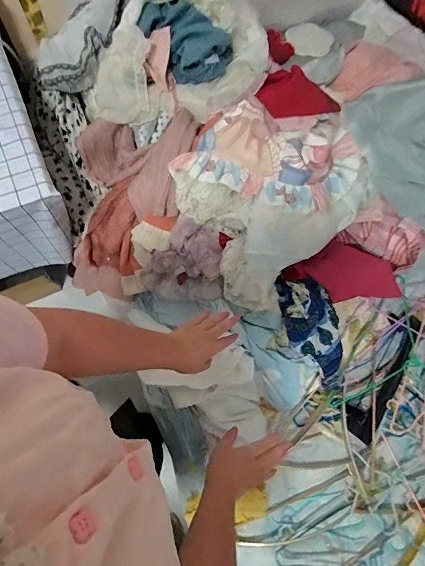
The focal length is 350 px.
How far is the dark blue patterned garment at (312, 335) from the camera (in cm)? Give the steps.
Edge pixels: (298, 279), (326, 382)
True span ≈ 23.1 cm
Span in pixels = √((326 − 298)² + (382 − 279)²) = 107 px
Distance from the camera = focal length × true span / span in pixels = 350 × 23.1 / 107 = 75.6 cm
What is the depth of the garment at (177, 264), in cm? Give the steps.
Edge pixels: (182, 214), (182, 301)
True span ≈ 19.2 cm
Span in pixels = 301 − 214 = 87 px
Distance from the camera = focal length × true span / span in pixels = 350 × 19.2 / 87 = 77.2 cm
